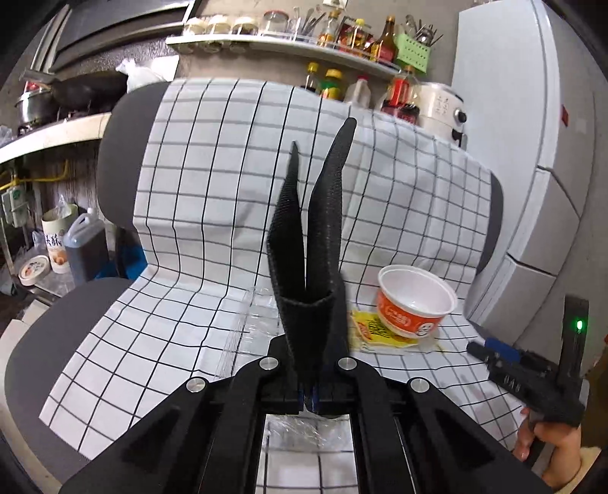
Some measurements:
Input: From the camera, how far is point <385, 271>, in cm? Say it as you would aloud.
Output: thirty-eight centimetres
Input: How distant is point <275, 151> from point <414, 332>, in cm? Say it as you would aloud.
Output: thirty-four centimetres
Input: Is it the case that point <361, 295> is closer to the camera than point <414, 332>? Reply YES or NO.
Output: NO
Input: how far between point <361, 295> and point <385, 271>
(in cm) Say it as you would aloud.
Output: seven centimetres
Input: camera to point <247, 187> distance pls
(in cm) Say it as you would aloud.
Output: thirty-one centimetres
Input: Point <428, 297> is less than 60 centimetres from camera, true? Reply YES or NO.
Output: YES
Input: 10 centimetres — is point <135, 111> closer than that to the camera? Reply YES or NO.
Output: NO
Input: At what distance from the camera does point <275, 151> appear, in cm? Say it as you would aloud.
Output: thirty centimetres
